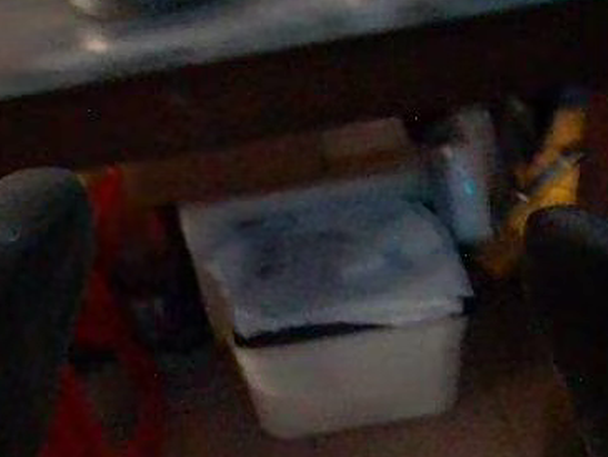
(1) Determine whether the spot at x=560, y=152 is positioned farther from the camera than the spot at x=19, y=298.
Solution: Yes
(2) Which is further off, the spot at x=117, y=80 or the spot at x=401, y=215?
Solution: The spot at x=401, y=215
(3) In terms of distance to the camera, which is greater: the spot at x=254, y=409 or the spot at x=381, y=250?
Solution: The spot at x=254, y=409
